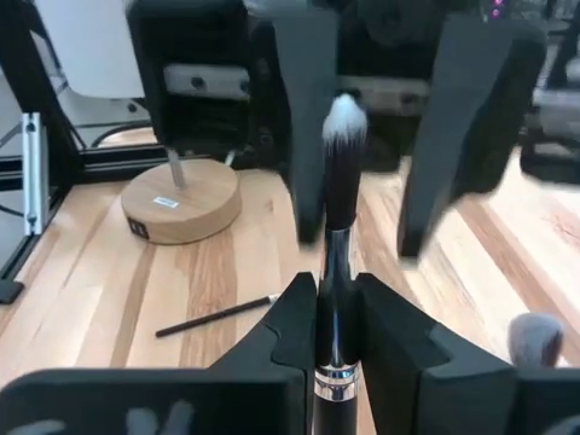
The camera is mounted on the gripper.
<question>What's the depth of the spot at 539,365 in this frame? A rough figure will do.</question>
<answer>about 17cm</answer>
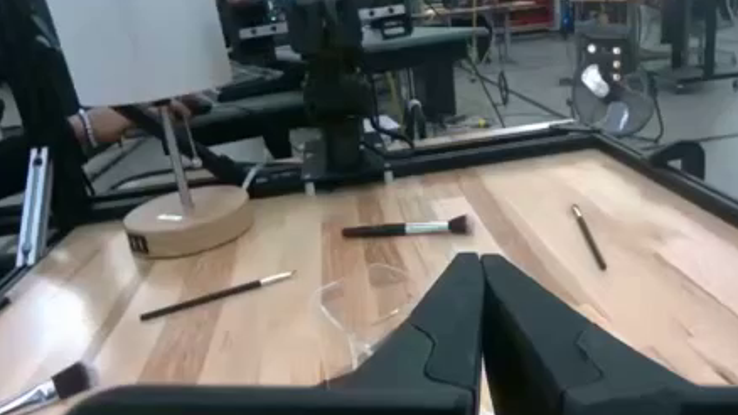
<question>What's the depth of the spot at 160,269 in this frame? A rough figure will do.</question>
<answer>about 59cm</answer>
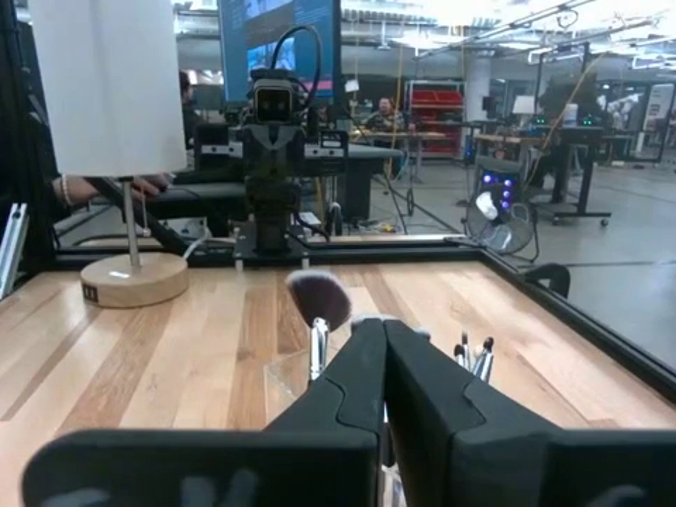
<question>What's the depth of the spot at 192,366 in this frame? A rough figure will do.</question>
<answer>about 46cm</answer>
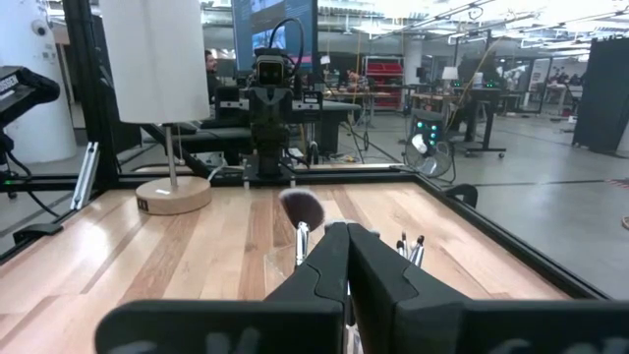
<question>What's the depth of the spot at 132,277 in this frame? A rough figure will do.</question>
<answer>about 41cm</answer>
